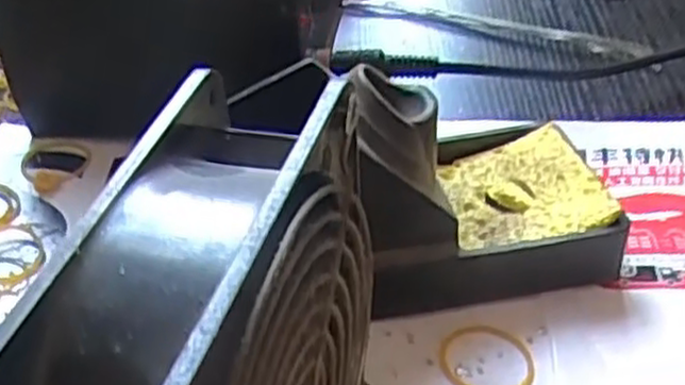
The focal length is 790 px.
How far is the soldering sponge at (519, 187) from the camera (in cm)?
29.7
